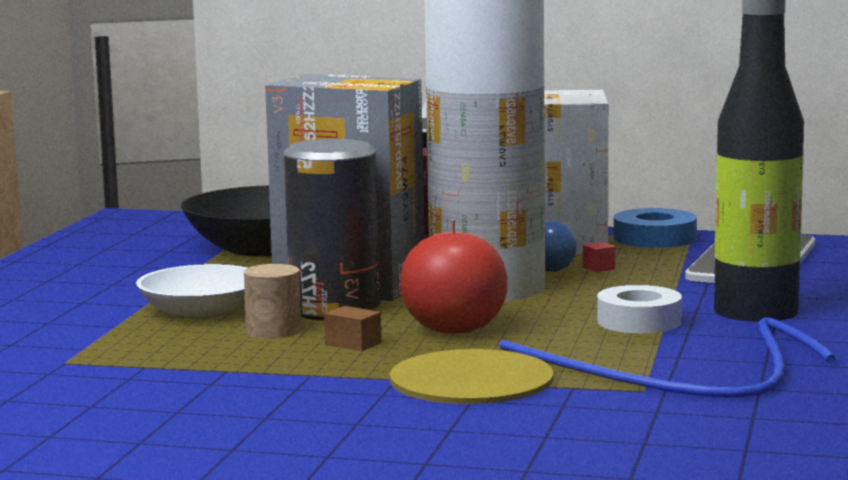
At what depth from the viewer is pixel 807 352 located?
45.69 inches

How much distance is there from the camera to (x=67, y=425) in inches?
41.10

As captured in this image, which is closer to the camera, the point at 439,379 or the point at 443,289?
the point at 439,379

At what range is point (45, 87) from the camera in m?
5.18

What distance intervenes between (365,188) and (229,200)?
1.026ft

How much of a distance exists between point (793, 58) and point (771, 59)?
0.55 metres

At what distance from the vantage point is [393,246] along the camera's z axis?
1.30 metres

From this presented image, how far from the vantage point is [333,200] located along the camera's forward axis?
1.23 meters

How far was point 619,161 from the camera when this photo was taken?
71.13 inches

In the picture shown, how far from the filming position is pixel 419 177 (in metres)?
1.33

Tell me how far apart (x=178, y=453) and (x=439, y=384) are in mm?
181

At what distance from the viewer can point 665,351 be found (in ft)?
3.83

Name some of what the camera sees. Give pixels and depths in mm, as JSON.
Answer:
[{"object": "can", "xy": [333, 224], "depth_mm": 1235}, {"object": "coaster", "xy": [471, 376], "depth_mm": 1107}]

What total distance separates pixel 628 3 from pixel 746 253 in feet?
1.96

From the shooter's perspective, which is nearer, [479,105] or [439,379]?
[439,379]

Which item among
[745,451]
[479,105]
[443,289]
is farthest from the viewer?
[479,105]

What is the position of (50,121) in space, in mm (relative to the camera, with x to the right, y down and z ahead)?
(-1111, -352, 5215)

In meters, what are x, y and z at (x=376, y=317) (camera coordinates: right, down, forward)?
(-0.032, 0.053, 1.189)
